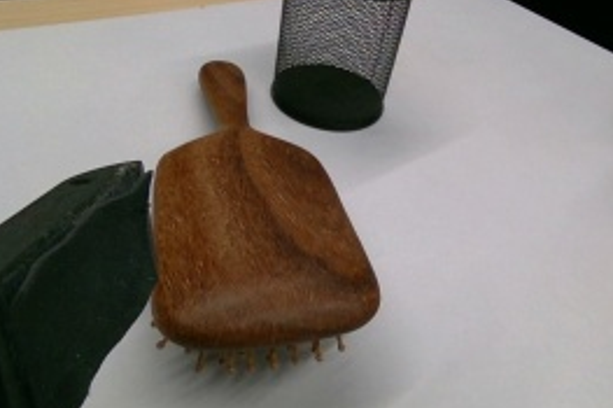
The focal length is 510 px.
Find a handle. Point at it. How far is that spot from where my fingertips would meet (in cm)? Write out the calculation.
Where the fingertips would meet: pixel (411, 188), depth ≈ 11.2 cm
Handle: pixel (220, 75), depth ≈ 32.2 cm
Forward = object depth − fingertip depth = 32.2 − 11.2 = 21.0 cm
Right of the fingertips ≈ -10.3 cm
Down from the fingertips ≈ -6.8 cm
Total distance = √(forward² + right² + down²) = √(21.0² + (-10.3)² + (-6.8)²) = 24.4 cm
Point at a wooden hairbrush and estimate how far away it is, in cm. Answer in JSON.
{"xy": [269, 287], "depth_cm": 17.3}
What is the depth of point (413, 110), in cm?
38.8
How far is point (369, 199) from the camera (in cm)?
30.0
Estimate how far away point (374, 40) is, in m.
0.31
